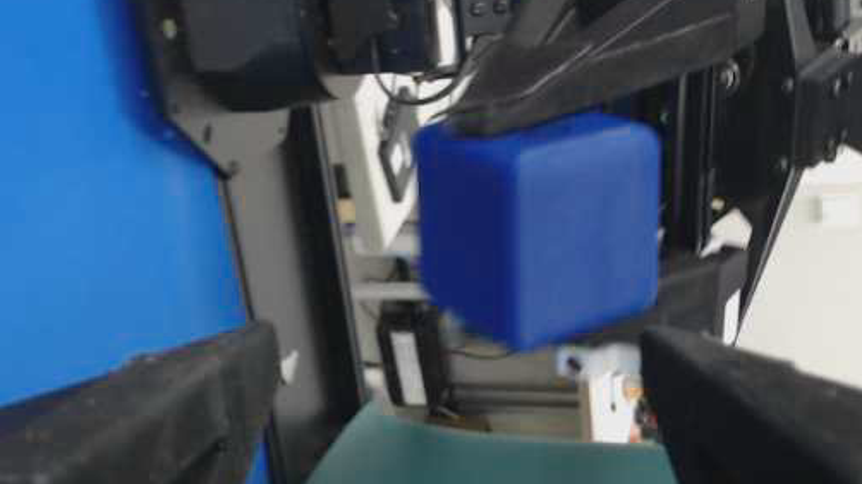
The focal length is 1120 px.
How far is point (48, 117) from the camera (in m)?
0.56
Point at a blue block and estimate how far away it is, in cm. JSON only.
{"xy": [536, 217], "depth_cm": 21.9}
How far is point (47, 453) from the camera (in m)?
0.10
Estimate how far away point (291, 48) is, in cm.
64.4
